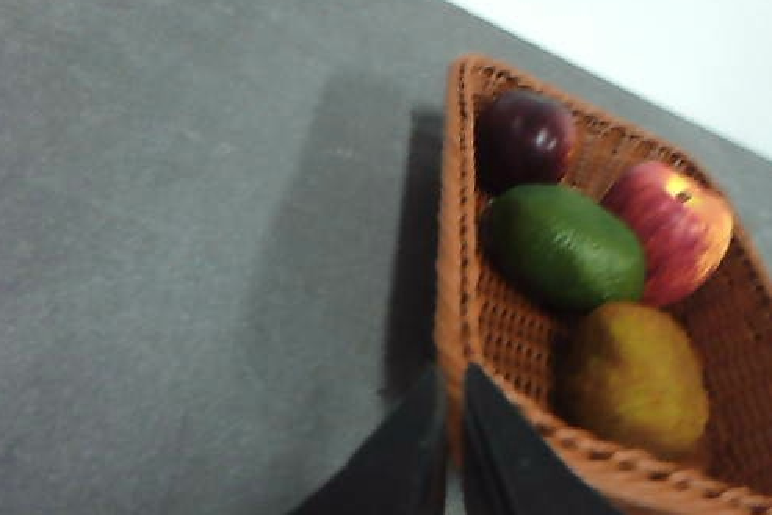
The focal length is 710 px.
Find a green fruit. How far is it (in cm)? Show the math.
Position in the image: (564, 248)
Edge pixels: (531, 298), (598, 203)
Span in pixels = √((598 − 531)² + (298 − 203)²) = 116 px
True span ≈ 5.7 cm
Distance = focal length × true span / span in pixels = 710 × 5.7 / 116 = 34.9 cm
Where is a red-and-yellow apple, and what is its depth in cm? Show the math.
Position in the image: (670, 230)
Edge pixels: (648, 162), (699, 286)
Span in pixels = √((699 − 648)² + (286 − 162)²) = 134 px
True span ≈ 7.1 cm
Distance = focal length × true span / span in pixels = 710 × 7.1 / 134 = 37.6 cm
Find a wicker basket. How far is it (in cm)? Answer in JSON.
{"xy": [467, 248], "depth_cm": 27.1}
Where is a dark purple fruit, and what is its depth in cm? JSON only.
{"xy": [525, 140], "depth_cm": 38.8}
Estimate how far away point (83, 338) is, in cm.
23.7
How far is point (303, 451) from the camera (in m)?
0.243
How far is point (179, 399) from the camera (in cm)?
23.6
